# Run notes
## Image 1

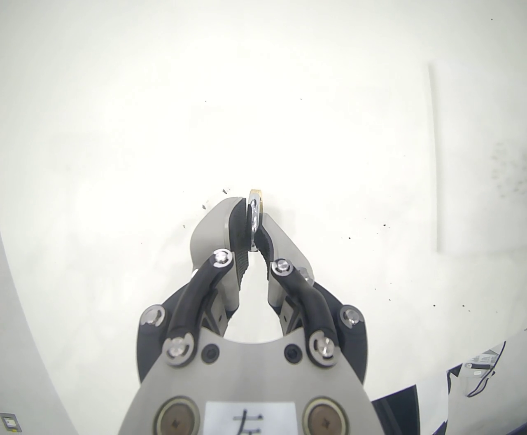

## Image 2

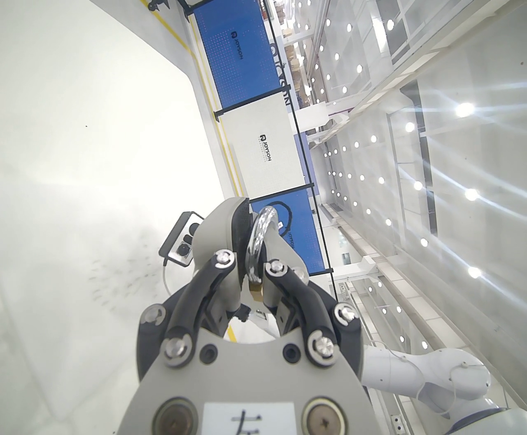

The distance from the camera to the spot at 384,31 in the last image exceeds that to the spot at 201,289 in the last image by 307.0 cm.
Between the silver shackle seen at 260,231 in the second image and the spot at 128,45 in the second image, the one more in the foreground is the silver shackle seen at 260,231 in the second image.
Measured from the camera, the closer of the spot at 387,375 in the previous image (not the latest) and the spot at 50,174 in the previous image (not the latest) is the spot at 50,174 in the previous image (not the latest).
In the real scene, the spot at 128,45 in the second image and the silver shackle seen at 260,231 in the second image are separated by 43.0 cm, point to point.
